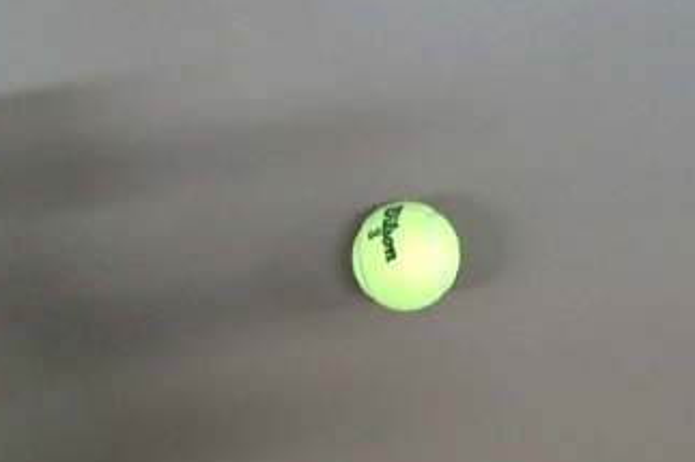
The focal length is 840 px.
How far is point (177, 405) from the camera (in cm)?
59.8
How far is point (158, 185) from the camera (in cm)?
55.5
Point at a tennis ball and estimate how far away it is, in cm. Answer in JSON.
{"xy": [405, 241], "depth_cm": 51.0}
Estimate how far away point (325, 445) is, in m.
0.61
